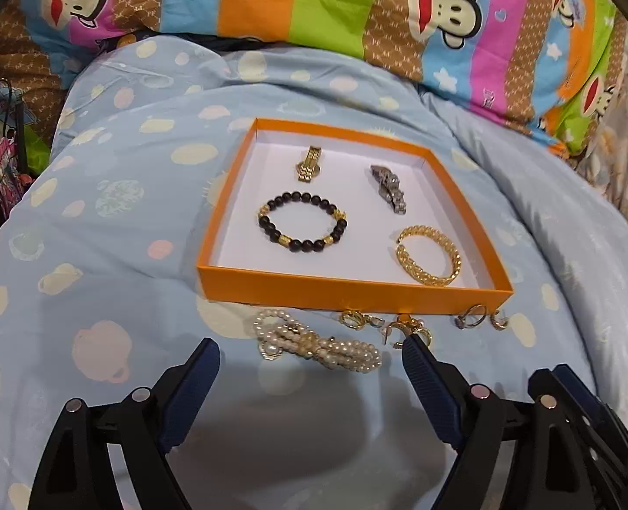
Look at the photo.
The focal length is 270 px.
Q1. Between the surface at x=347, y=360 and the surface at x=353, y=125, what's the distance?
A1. 327 millimetres

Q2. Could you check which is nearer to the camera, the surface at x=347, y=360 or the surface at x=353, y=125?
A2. the surface at x=347, y=360

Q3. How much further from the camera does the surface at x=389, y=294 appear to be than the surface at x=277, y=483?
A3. 55 millimetres

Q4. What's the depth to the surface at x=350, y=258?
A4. 187 millimetres

